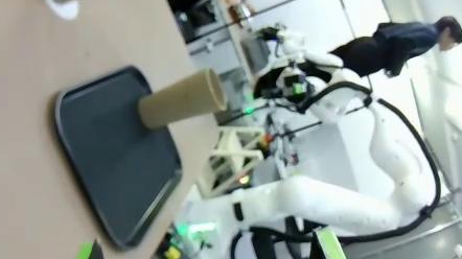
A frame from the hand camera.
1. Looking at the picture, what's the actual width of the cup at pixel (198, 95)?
6.7 centimeters
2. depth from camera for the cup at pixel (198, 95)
69.6 centimeters
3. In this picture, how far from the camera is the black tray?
64.7 centimeters
